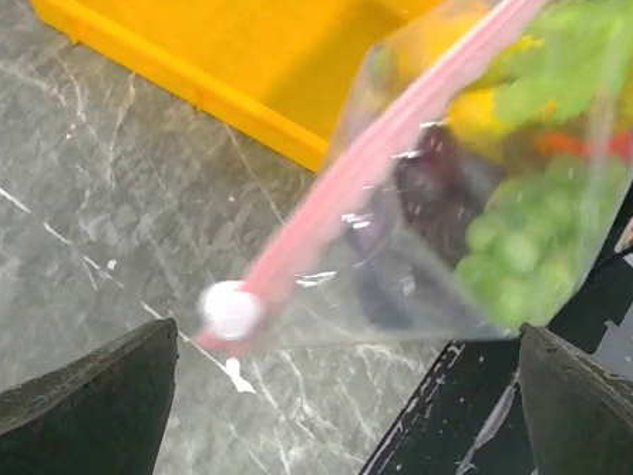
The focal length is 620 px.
**Which of the surface at (x=17, y=66) and the surface at (x=312, y=468) is at the greater distance from the camera?
[A] the surface at (x=17, y=66) [B] the surface at (x=312, y=468)**
[A]

**Which of these is closer to the viewer: the surface at (x=305, y=83) or the surface at (x=174, y=293)?
[A] the surface at (x=174, y=293) [B] the surface at (x=305, y=83)**
[A]

**How far is the surface at (x=312, y=468) away from the surface at (x=571, y=339)?
[A] 0.173 m [B] 0.591 m [C] 0.260 m [D] 0.392 m**
[C]

**From where this photo was taken, how far away is the surface at (x=571, y=339)?
[A] 0.537 m [B] 4.924 m [C] 2.353 m [D] 1.124 m**
[A]

**distance from the surface at (x=20, y=238) to the surface at (x=602, y=323)?
[A] 1.927 m [B] 0.505 m [C] 3.762 m [D] 0.987 m**
[B]

**Distance of the surface at (x=17, y=66) relative to the surface at (x=174, y=293)?
[A] 0.246 m [B] 0.527 m**
[A]

**distance from camera to the surface at (x=602, y=323)?
[A] 0.151 m [B] 0.549 m [C] 0.288 m**
[B]

